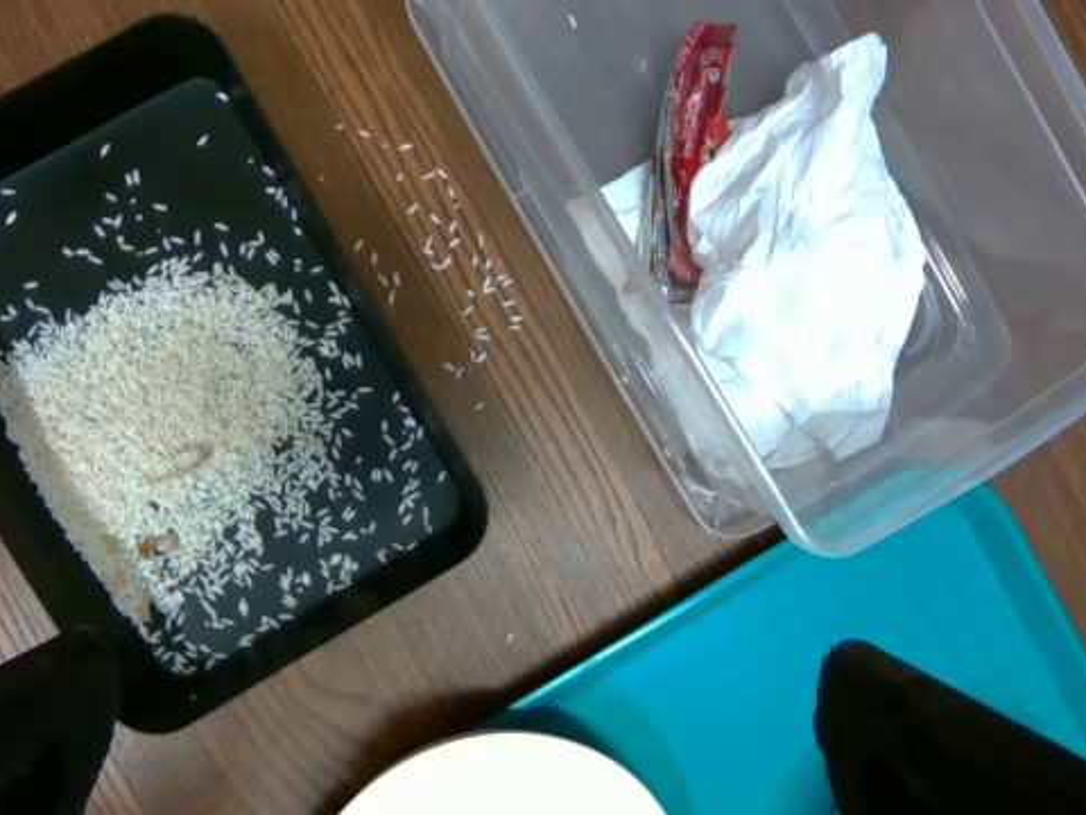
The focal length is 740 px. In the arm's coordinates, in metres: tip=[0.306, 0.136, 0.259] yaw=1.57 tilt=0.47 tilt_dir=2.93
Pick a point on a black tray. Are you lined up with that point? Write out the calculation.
Black tray: at (28, 139)
Spot straight below the gripper: (411, 483)
Error right in the picture: about -0.173 m
Error up in the picture: about 0.157 m
Picture right, in the arm's axes = (cos(yaw), sin(yaw)) = (cos(1.57), sin(1.57)) = (0.001, 1.000)
Picture up, in the arm's axes = (-sin(yaw), cos(yaw)) = (-1.000, 0.001)
Move = error right * picture right + error up * picture up = -0.173 * (0.001, 1.000) + 0.157 * (-1.000, 0.001) = (-0.157, -0.173) m
New position = tip + move = (0.306, 0.136) + (-0.157, -0.173) = (0.149, -0.037) m
Length of the move = sqrt((-0.157)^2 + (-0.173)^2) = 0.234 m
Lined up (within 0.02 m)? 0.234 >= 0.02, so no
